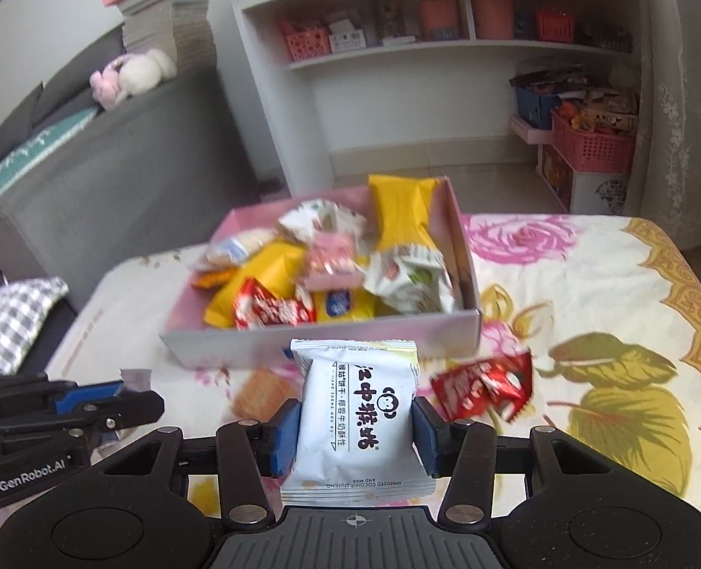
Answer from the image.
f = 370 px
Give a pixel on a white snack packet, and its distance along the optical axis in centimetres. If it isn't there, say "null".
359,411, 13 cm
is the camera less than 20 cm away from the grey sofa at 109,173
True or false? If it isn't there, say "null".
false
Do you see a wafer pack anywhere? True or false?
true
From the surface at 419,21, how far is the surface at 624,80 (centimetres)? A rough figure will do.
56
